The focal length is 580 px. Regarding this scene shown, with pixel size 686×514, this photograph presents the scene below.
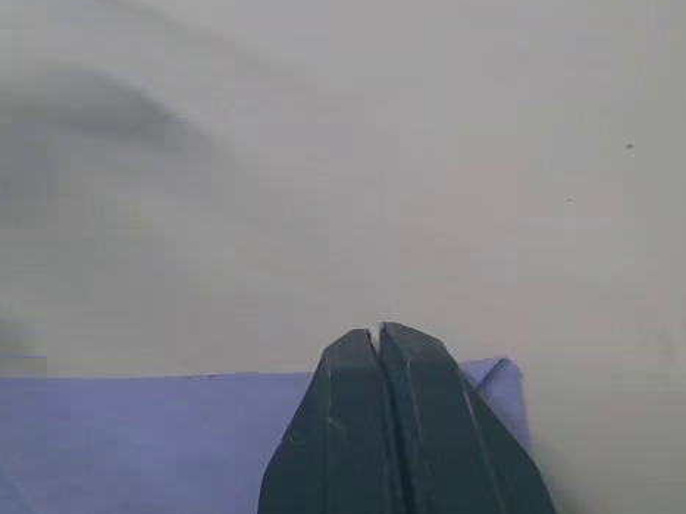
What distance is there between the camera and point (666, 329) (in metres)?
0.11

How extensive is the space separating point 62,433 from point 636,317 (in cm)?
10.8

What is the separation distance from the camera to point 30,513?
0.09 m

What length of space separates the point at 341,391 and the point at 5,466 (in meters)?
0.06

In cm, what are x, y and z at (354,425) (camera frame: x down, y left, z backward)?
(2.0, -0.1, -6.6)

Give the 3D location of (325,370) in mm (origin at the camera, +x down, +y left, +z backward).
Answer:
(15, 2, -76)

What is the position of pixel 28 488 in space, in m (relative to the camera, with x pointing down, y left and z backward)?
(0.037, 0.051, -0.089)

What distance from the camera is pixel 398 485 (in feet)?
0.20

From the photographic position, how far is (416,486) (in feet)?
0.20

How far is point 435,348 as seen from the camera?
0.266 feet

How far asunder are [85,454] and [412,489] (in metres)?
0.06

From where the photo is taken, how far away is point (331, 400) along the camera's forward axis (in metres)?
0.07

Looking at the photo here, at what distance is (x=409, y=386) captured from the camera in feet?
0.23

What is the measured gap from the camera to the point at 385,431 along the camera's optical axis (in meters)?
0.07

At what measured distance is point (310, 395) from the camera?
0.242ft

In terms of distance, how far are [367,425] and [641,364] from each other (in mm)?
66
